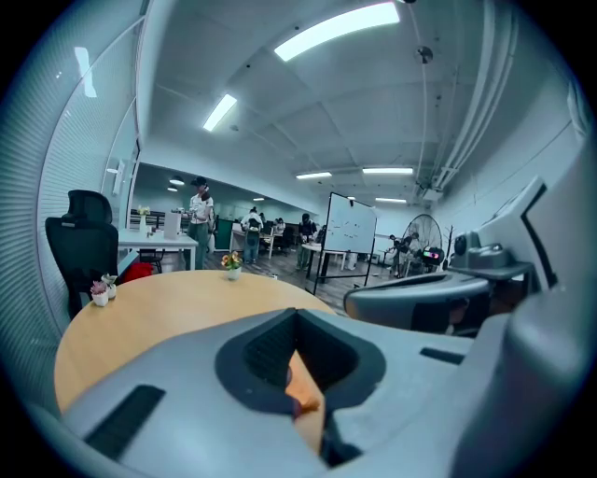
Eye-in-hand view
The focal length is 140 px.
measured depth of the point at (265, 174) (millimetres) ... 4392
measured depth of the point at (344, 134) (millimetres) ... 2918
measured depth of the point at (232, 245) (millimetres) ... 4081
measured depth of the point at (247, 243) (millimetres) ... 3271
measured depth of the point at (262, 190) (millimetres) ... 4527
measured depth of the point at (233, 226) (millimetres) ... 4033
